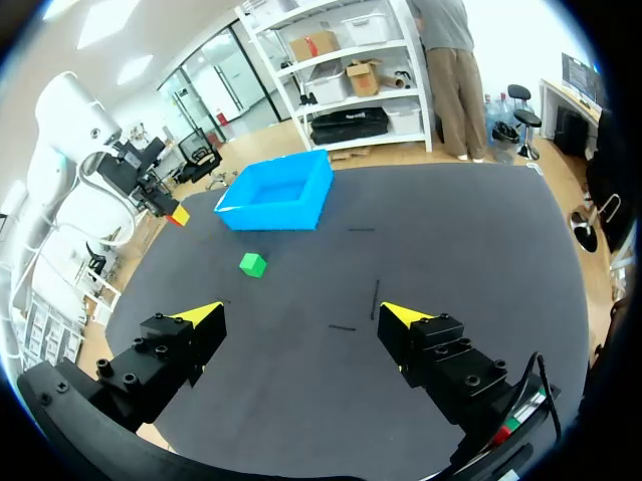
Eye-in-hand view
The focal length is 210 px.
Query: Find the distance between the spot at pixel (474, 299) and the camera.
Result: 8.3in.
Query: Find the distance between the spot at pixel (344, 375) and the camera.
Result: 8.6in.
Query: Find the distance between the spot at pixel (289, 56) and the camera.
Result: 48.0in.
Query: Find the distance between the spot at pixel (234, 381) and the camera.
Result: 9.7in.
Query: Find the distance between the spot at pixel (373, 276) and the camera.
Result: 11.4in.
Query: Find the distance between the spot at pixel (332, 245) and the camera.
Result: 13.8in.
